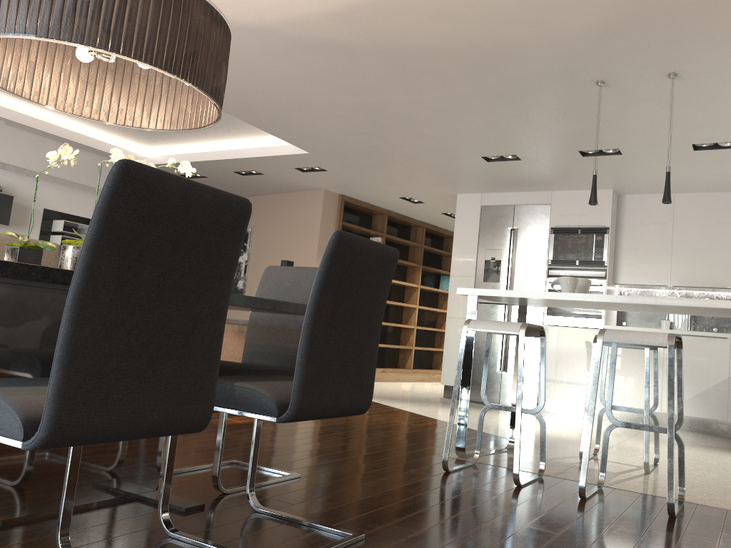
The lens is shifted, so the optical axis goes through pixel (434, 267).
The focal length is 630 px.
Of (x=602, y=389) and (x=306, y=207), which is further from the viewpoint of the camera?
(x=306, y=207)

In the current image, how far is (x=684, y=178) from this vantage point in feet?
20.6

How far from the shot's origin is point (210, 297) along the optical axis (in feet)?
4.77

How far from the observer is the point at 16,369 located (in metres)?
1.91

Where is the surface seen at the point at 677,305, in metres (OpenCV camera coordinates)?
(1.25, 0.20, 3.24)

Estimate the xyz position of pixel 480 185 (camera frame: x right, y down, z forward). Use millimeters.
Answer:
(537, -958, 7281)

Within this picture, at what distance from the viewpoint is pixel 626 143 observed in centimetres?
540

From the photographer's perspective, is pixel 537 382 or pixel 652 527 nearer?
pixel 652 527

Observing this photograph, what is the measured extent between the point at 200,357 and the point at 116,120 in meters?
1.51

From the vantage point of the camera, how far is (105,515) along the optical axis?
2.06m

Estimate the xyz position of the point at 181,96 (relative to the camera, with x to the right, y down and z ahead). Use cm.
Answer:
(-87, -59, 216)

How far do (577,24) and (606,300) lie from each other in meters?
1.55

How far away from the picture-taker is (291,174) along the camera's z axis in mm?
7603

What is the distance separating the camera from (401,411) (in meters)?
5.74

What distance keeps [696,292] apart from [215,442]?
17.7ft

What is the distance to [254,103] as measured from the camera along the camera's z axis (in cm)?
526

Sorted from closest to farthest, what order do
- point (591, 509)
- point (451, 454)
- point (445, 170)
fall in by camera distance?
1. point (591, 509)
2. point (451, 454)
3. point (445, 170)

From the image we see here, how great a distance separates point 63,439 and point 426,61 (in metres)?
3.50

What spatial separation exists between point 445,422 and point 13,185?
5.58 metres

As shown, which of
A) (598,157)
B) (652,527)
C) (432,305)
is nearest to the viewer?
(652,527)

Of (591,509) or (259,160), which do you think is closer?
(591,509)

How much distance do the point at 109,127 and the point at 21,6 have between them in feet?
19.1

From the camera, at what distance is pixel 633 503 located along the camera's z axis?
9.62 ft
